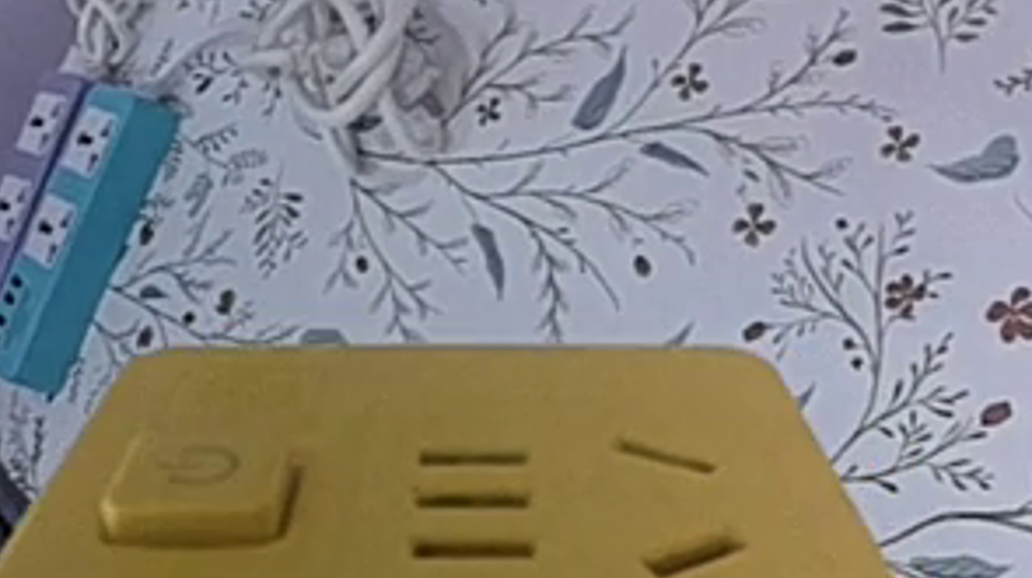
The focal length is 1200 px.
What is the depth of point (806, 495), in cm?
8.1
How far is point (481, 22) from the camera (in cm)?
46.3
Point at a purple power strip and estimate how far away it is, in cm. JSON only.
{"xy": [57, 99], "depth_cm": 60.3}
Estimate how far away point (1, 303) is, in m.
0.597
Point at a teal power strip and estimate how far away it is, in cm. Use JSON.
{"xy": [89, 204], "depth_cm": 56.5}
